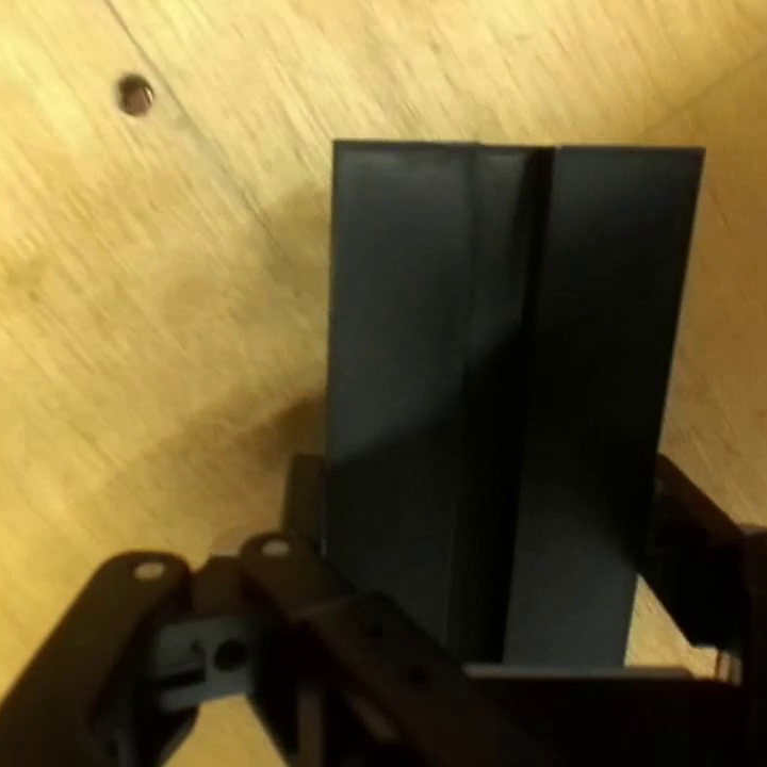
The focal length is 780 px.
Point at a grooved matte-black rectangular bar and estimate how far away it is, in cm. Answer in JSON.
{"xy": [608, 275], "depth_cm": 13.2}
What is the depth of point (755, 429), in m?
0.22
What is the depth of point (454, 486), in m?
0.14
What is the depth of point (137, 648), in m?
0.10
